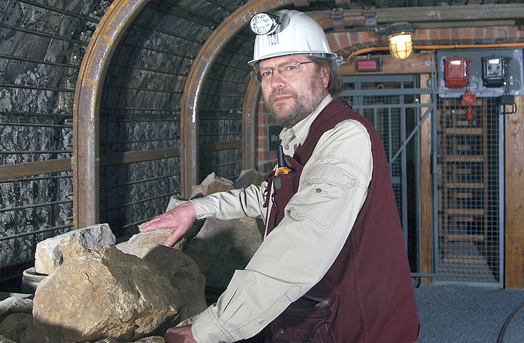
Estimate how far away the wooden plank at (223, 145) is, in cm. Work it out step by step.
Endpoints: (200, 149), (242, 142)
True span ≈ 37.2 cm
Apparent span = √((242 - 200)² + (149 - 142)²) = 43 px
Focal length ≈ 590 px
Distance = focal length × true span / apparent span = 590 × 37.2 / 43 = 510.4 cm
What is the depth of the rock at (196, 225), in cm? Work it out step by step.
Endpoints: (169, 199), (197, 232)
True span ≈ 24.5 cm
Apparent span = √((197 - 169)² + (232 - 199)²) = 43 px
Distance = focal length × true span / apparent span = 590 × 24.5 / 43 = 336.2 cm
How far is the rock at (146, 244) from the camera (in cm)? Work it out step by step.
Endpoints: (119, 250), (184, 238)
True span ≈ 27.9 cm
Apparent span = √((184 - 119)² + (250 - 238)²) = 66 px
Distance = focal length × true span / apparent span = 590 × 27.9 / 66 = 249.4 cm
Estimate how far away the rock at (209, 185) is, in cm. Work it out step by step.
Endpoints: (190, 197), (234, 186)
True span ≈ 30.3 cm
Apparent span = √((234 - 190)² + (197 - 186)²) = 45 px
Distance = focal length × true span / apparent span = 590 × 30.3 / 45 = 397.3 cm
